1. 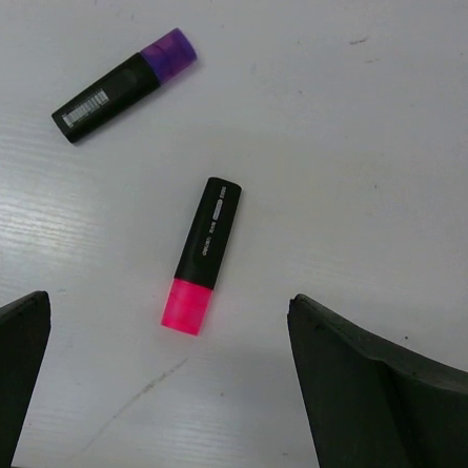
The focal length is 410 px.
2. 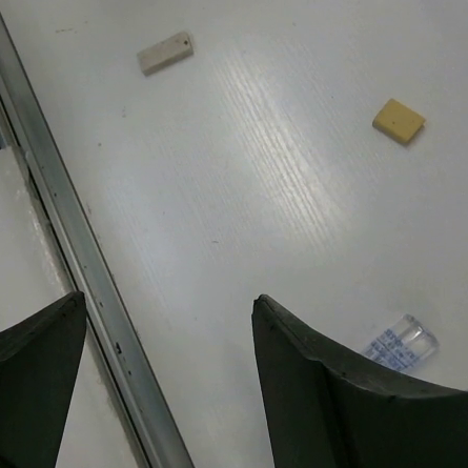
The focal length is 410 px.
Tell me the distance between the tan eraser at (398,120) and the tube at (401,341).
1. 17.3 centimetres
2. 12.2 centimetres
1. 17.3 centimetres
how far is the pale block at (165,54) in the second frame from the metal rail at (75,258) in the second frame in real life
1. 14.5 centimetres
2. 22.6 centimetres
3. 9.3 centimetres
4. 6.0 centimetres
2. 22.6 centimetres
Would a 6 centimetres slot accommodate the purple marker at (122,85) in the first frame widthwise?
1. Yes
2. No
1. Yes
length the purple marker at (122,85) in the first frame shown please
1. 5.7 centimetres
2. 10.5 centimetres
2. 10.5 centimetres
